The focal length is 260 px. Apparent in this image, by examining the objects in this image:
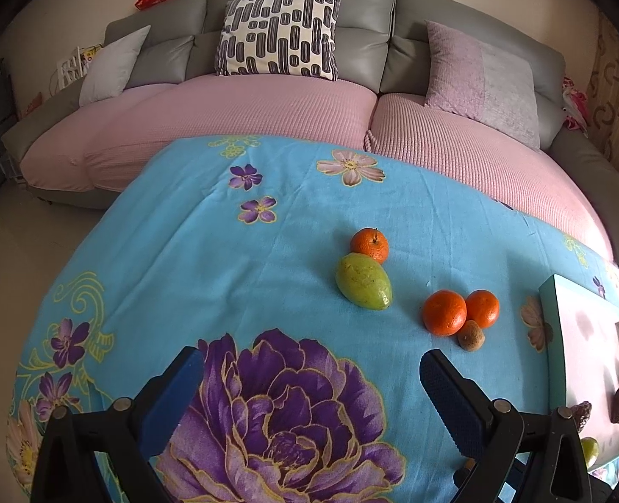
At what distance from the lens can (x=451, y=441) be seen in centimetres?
13.5

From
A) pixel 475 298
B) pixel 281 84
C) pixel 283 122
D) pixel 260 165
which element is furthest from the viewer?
pixel 281 84

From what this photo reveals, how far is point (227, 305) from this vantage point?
199 mm

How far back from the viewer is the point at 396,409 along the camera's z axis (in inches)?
6.01

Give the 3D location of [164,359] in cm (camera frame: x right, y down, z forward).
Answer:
(-11.0, 7.9, 16.3)

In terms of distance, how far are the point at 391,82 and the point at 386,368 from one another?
0.91 metres

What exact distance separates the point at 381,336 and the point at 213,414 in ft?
0.46

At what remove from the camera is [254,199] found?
0.28 meters

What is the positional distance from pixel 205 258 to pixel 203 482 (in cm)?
18.8

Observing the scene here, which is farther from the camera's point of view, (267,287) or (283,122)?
(283,122)

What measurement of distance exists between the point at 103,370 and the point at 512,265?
0.44 metres

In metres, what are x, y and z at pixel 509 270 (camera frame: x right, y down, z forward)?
(0.240, 0.017, 0.244)

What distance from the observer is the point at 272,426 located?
14.2 centimetres

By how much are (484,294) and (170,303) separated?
0.905ft

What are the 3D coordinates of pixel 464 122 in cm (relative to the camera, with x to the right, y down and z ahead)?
(40.3, -35.0, 53.6)

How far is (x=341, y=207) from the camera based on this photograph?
0.28 meters

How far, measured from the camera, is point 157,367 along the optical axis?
15.8 centimetres

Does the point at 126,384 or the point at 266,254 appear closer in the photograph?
the point at 126,384

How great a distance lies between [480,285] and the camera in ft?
0.75

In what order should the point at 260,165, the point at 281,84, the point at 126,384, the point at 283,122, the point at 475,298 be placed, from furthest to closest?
the point at 281,84
the point at 283,122
the point at 260,165
the point at 475,298
the point at 126,384

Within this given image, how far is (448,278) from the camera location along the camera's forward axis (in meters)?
0.23

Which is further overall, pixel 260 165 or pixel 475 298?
pixel 260 165

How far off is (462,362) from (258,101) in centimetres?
57.9
